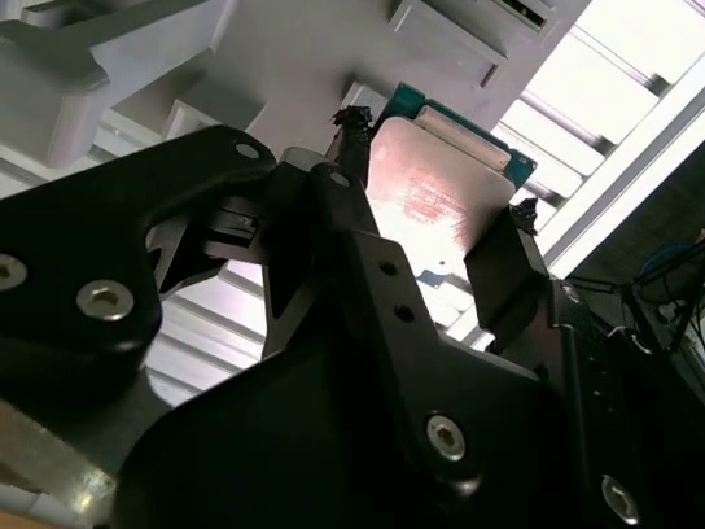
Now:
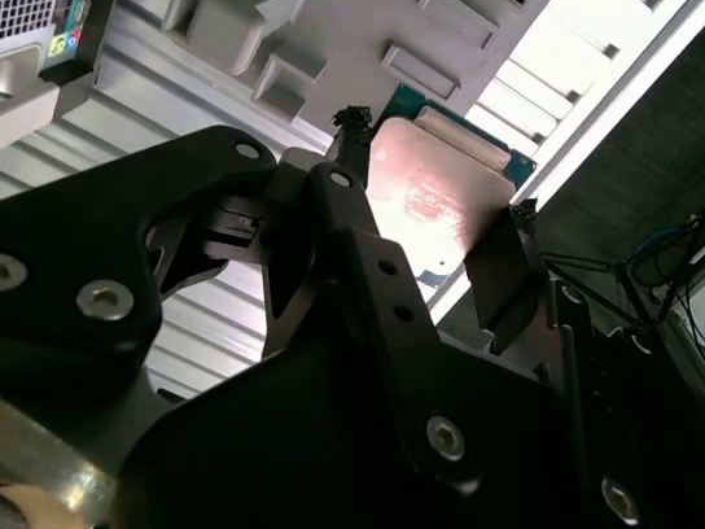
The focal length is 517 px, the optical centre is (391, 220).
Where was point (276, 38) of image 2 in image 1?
[191, 70]
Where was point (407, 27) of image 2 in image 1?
[376, 58]
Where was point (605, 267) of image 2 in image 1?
[610, 288]
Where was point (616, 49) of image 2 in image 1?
[665, 85]
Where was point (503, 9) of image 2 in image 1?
[512, 32]
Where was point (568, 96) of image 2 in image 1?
[597, 145]
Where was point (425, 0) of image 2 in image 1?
[400, 19]
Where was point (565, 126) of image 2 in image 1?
[593, 185]
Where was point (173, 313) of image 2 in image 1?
hidden
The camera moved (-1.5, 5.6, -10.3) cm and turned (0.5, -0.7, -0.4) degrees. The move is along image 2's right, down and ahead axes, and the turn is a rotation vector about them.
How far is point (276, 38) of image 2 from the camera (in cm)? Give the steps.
In image 1: (191, 70)
Lens distortion: small
With the camera's turn undone = (191, 70) rotated by (-0.5, 0.7, 0.4) degrees = (200, 74)
Parallax in x = 200 - 276 = -76 px
Pixels from centre = 200 - 391 = -191 px
Depth = (focal length * move right - pixels from centre * move ahead) / parallax = (517 * (-1.5) - (-191) * (-10.3)) / (-76) = (-775.5 - 1967.3) / (-76) = -2742.8 / (-76) = 36.1 cm
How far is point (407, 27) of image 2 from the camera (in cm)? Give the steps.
In image 1: (376, 58)
Lens distortion: small
With the camera's turn undone = (376, 58) rotated by (-0.5, 0.7, 0.4) degrees = (383, 63)
Parallax in y = 63 - 27 = 36 px
Pixels from centre = 63 - 220 = -157 px
Depth = (focal length * move down - pixels from centre * move ahead) / parallax = (517 * 5.6 - (-157) * (-10.3)) / 36 = (2895.2 - 1617.1) / 36 = 1278.1 / 36 = 35.5 cm
